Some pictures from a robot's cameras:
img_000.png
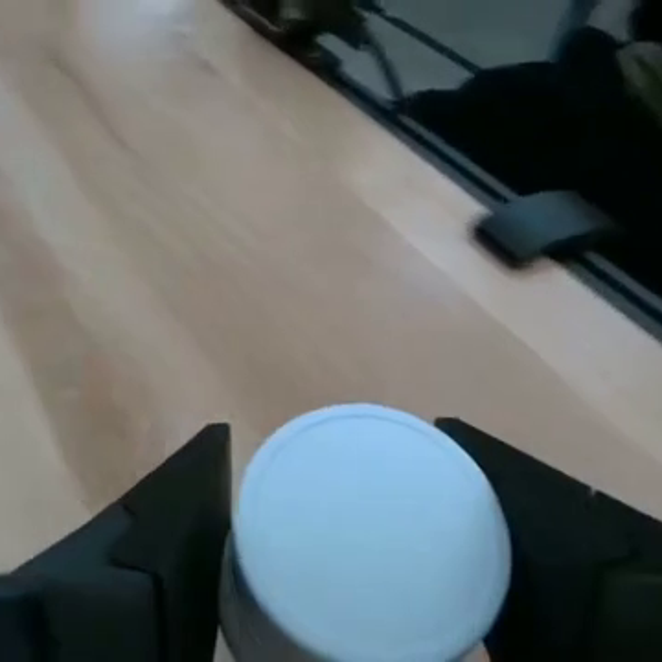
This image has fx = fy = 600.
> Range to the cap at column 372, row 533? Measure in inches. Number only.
2.8
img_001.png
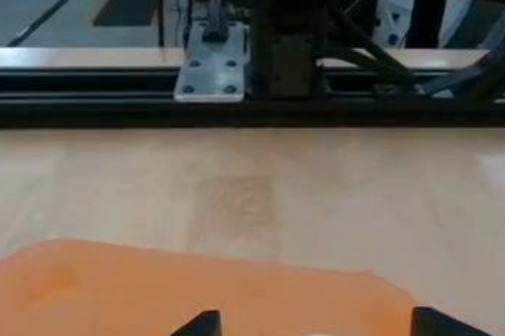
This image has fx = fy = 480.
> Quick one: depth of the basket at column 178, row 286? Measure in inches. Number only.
9.1
